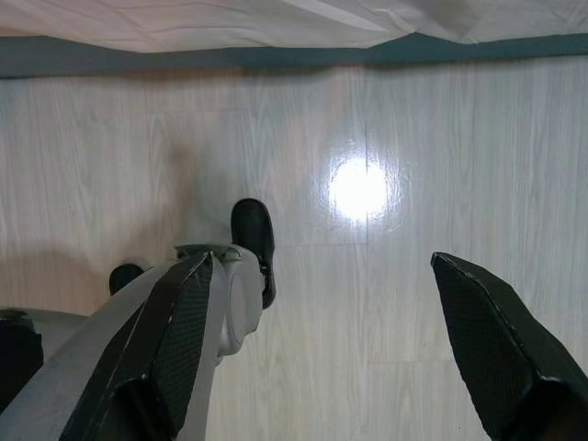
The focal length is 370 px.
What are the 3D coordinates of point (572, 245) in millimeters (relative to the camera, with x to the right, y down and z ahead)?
(489, 56, 649)

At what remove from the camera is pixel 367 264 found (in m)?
0.660

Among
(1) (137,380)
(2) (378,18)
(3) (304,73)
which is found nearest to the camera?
(1) (137,380)

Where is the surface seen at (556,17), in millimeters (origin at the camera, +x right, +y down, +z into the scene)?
(259, -194, 369)

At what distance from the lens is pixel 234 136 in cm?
62.8

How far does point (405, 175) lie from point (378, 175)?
0.047 meters

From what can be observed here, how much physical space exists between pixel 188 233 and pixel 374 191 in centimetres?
33.2

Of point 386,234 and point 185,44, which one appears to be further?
point 386,234

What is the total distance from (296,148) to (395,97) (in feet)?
0.618

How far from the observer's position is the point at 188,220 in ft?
2.138

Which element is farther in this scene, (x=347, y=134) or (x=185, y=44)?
(x=347, y=134)

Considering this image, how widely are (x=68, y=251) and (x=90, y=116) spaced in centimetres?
23.7

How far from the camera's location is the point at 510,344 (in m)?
0.073

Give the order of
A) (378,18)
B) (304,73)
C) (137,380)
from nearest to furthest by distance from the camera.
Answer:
(137,380) < (378,18) < (304,73)

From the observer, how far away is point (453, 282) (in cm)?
10.0

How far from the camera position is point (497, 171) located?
64.1 centimetres

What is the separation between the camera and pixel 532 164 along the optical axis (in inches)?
25.15

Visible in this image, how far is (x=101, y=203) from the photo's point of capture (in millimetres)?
645

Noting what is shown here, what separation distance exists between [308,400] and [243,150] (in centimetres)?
47.3

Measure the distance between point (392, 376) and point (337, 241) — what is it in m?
0.273

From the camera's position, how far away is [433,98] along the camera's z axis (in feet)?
2.068

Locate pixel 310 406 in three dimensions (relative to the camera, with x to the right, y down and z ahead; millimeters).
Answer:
(32, 360, 694)
